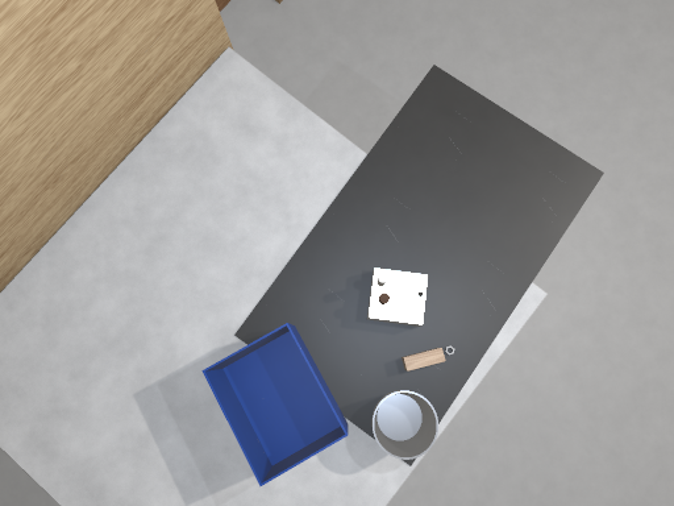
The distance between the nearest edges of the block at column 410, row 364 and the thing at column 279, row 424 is 5 inches.
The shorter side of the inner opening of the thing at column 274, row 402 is 5 inches.
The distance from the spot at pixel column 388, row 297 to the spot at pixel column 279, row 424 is 10 inches.
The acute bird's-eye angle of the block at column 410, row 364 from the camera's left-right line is 14°.
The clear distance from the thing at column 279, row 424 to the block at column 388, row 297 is 4 inches.
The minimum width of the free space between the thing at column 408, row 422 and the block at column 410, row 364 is 1 inch.
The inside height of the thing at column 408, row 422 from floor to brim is 3 inches.
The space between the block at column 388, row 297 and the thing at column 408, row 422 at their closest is 4 inches.
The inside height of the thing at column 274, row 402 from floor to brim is 4 inches.
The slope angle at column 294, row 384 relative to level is 0°.
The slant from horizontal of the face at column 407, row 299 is 0°.
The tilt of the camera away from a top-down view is 10°.
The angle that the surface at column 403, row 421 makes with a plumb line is 90°.
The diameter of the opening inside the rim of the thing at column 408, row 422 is 3 inches.
